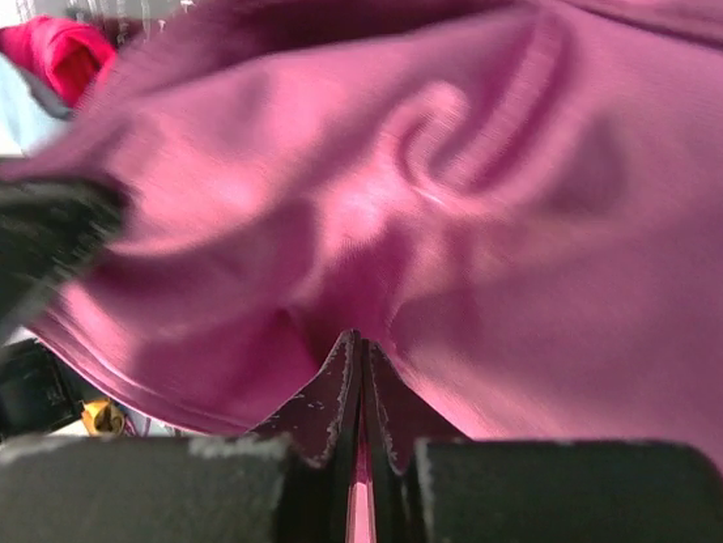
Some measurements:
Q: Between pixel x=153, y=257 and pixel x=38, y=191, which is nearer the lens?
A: pixel x=38, y=191
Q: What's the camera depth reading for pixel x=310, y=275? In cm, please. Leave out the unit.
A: 13.7
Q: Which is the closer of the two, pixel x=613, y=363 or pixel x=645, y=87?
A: pixel x=645, y=87
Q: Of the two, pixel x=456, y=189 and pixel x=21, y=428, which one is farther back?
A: pixel x=21, y=428
